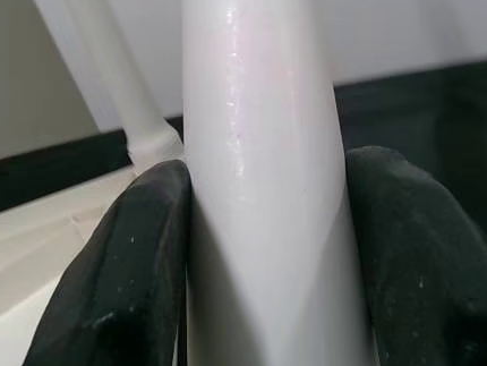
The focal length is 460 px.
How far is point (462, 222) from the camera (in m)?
0.062
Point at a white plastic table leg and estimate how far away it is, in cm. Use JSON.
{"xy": [280, 338], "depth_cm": 7.1}
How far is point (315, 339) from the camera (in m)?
0.071
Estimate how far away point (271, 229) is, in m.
0.076
